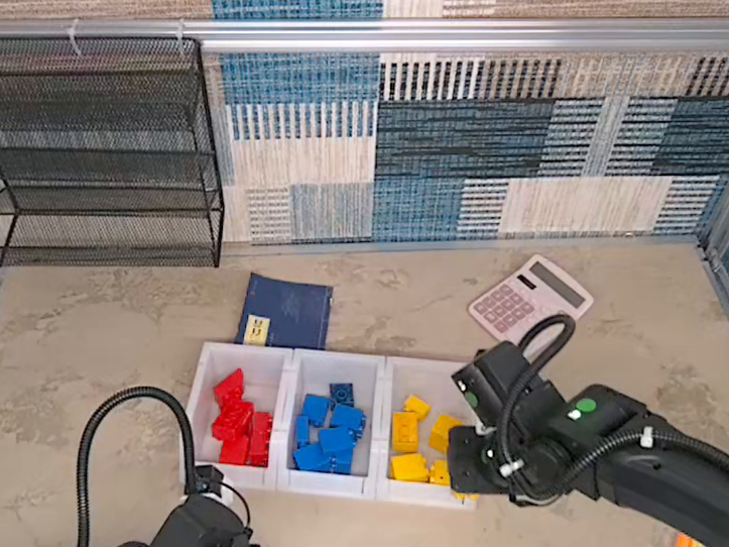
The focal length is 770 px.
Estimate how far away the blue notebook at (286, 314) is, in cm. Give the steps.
Real size ≈ 13.0 cm
Edge pixels: (242, 306), (329, 322)
Apparent size = √((329 - 242)² + (322 - 306)²) = 88 px
Depth = focal length · real size / apparent size = 770 · 13.0 / 88 = 113.8 cm
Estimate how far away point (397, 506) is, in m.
0.93
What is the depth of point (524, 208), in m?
1.23
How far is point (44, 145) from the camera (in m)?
1.11
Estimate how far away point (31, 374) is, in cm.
108.7
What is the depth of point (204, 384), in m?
0.99
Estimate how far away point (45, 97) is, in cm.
104.3
